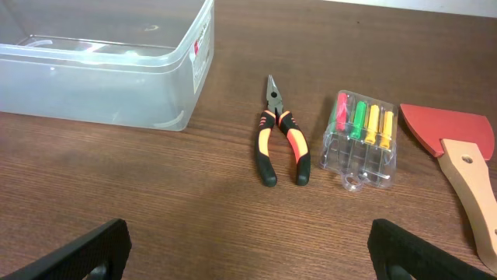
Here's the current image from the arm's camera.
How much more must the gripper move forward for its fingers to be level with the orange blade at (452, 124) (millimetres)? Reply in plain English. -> 197 millimeters forward.
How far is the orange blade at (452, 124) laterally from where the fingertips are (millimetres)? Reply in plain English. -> 235 millimeters to the right.
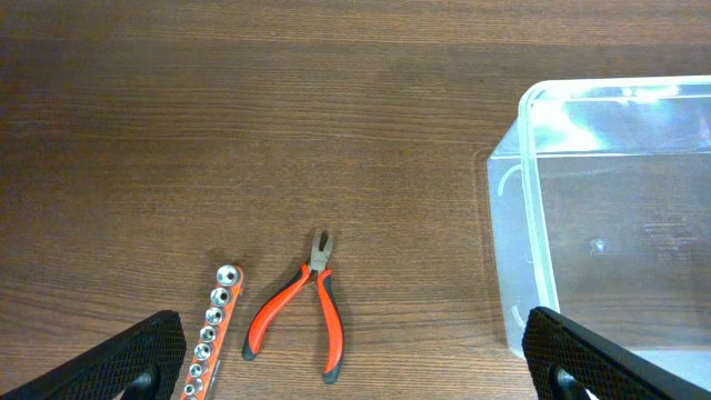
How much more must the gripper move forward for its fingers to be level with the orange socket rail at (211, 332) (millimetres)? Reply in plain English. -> 125 millimeters forward.
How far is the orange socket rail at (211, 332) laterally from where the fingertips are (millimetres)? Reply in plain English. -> 107 millimeters to the left.
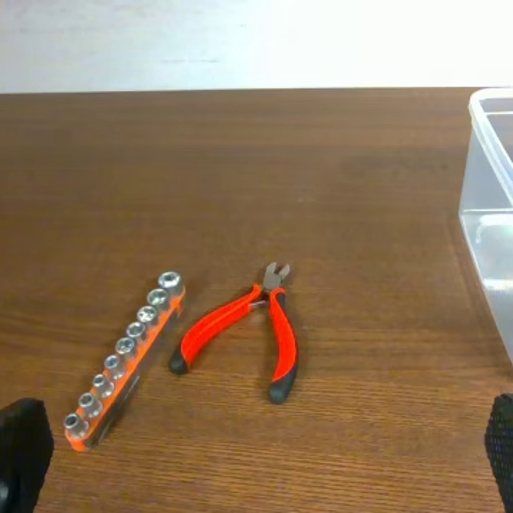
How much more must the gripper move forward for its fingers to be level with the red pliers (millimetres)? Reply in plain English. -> 158 millimeters forward.
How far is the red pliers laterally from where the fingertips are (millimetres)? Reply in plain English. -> 7 millimeters to the right.
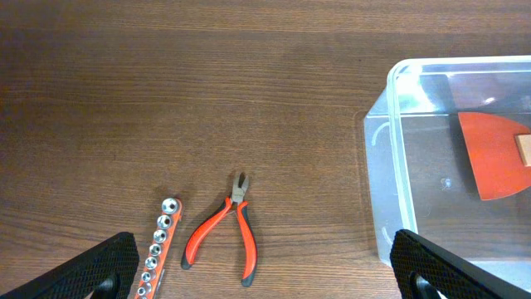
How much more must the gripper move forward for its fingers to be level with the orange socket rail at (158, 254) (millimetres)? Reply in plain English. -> 120 millimeters forward.
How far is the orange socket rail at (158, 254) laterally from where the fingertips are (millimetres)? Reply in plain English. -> 105 millimeters to the left.
